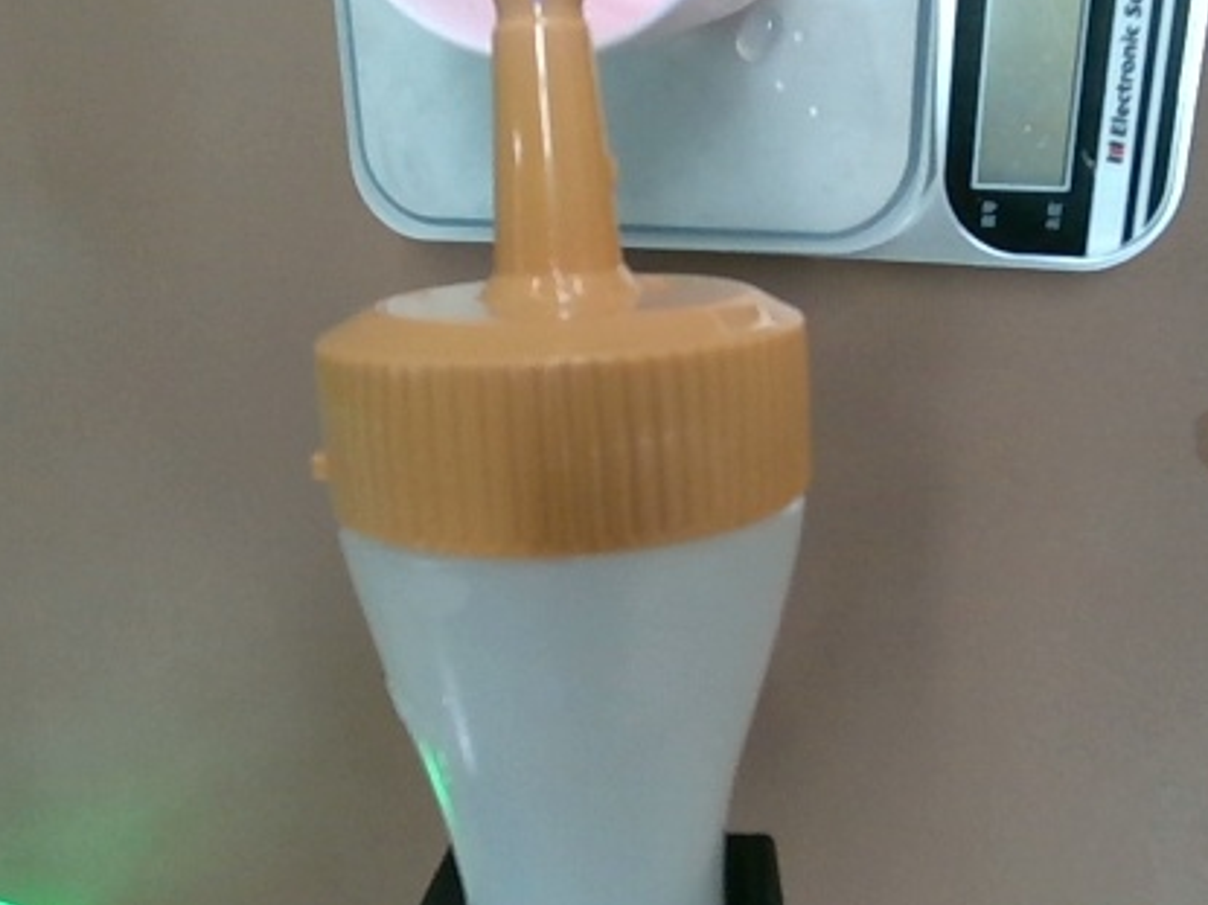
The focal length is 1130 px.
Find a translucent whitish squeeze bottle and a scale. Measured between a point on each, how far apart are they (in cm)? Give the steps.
Translucent whitish squeeze bottle: at (566, 440), depth ≈ 9.9 cm
Scale: at (962, 88), depth ≈ 25.0 cm
Difference across the image ≈ 11.1 cm
Depth difference = 25.0 − 9.9 = 15.1 cm
Distance = √(difference across the image² + depth difference²) = √(11.1² + 15.1²) = 18.7 cm
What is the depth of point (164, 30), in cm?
33.3
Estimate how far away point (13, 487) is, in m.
0.42
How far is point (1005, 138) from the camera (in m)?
0.25
